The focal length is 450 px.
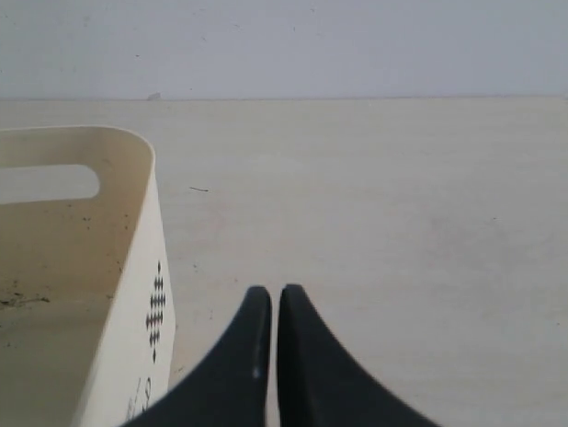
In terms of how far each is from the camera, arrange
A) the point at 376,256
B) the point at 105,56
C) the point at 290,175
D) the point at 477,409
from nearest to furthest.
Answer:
the point at 477,409 < the point at 376,256 < the point at 290,175 < the point at 105,56

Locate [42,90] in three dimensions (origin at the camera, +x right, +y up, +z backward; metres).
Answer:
(-0.341, 0.174, -0.638)

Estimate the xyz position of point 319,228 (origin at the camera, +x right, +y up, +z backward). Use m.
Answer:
(0.031, -0.013, -0.401)

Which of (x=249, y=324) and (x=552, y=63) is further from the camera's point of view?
(x=552, y=63)

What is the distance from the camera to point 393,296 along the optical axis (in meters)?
0.337

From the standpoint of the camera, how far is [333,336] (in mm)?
92

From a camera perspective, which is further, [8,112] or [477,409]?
[8,112]

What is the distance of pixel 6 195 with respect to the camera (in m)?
0.459

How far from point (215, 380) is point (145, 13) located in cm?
57.9

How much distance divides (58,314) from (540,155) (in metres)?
0.482

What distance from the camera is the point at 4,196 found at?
458mm

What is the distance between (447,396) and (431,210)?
18.4 cm

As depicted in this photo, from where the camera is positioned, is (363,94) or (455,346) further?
(363,94)

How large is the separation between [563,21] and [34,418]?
2.128ft

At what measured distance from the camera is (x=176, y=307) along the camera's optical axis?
1.084ft

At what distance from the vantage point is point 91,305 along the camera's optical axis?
328 millimetres

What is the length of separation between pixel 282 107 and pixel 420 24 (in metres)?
0.197

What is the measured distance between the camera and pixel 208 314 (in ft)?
1.071

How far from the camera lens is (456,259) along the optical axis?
366 mm

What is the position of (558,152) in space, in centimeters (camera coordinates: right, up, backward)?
(29.4, 6.6, -49.2)

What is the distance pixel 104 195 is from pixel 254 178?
8.21 inches

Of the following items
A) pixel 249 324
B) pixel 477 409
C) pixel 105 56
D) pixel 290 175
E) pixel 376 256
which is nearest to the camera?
pixel 249 324

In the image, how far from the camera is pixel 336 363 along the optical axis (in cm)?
8.1
